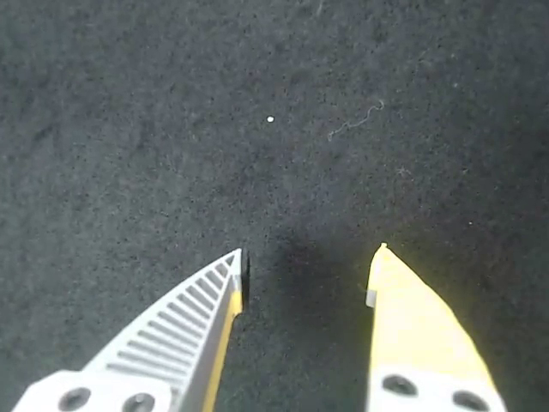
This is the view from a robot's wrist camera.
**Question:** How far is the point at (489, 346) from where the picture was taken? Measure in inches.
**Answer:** Roughly 5.4 inches

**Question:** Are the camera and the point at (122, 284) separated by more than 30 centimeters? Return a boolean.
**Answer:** False

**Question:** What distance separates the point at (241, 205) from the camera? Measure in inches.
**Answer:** Roughly 5.5 inches

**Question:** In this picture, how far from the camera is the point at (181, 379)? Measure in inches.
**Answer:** Roughly 3.0 inches

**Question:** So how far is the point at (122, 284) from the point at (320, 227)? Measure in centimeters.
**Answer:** Roughly 7.6 centimeters

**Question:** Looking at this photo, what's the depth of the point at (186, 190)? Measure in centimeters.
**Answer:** Roughly 14.0 centimeters

